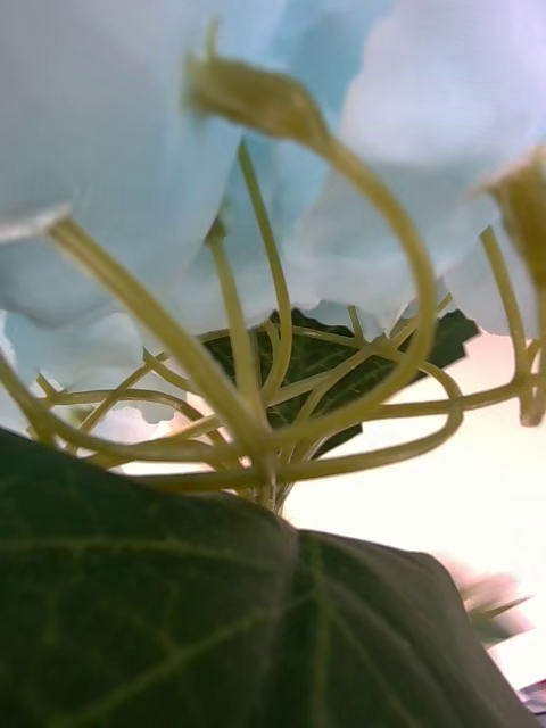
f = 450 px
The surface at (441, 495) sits 37.4 cm from the camera.
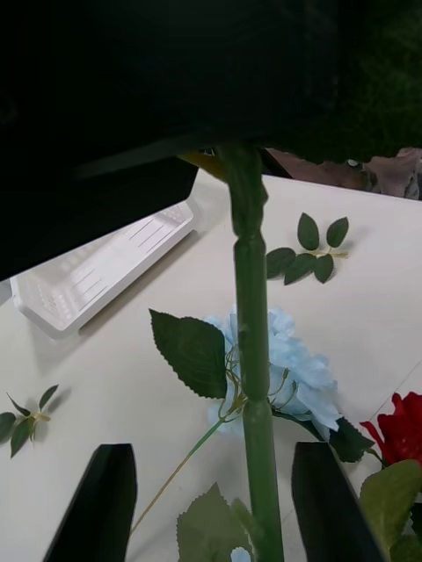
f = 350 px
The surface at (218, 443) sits 37.2 cm from the camera.
